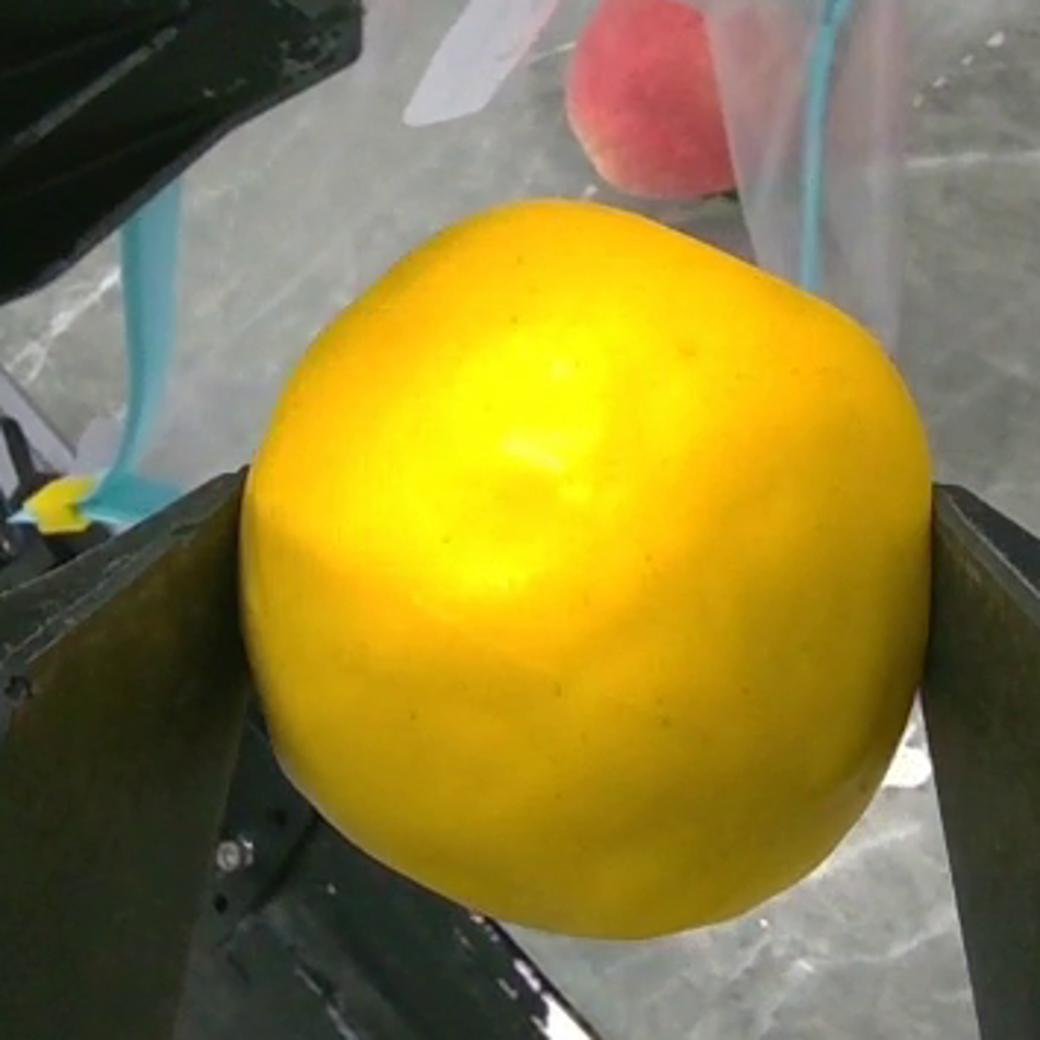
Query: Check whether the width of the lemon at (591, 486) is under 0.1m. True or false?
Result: True
